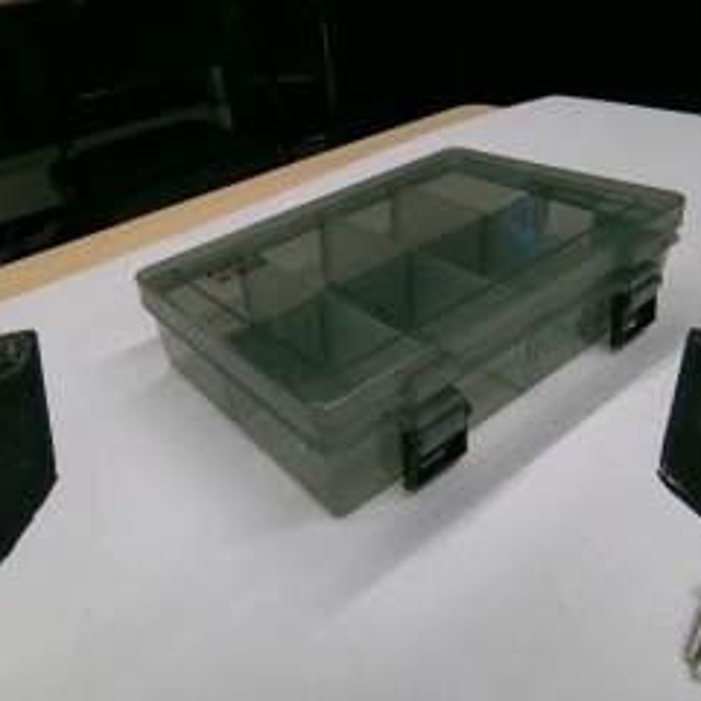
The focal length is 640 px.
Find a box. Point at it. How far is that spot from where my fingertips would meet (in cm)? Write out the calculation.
Where the fingertips would meet: pixel (368, 361), depth ≈ 11.2 cm
Box: pixel (384, 273), depth ≈ 26.5 cm
Forward = object depth - fingertip depth = 26.5 - 11.2 = 15.3 cm
Right of the fingertips ≈ 2.0 cm
Down from the fingertips ≈ -3.4 cm
Distance = sqrt(forward^2 + right^2 + down^2) = sqrt(15.3^2 + 2.0^2 + (-3.4)^2) = 15.8 cm
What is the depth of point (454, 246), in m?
0.286
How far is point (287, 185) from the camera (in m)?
0.525
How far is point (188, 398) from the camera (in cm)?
27.2
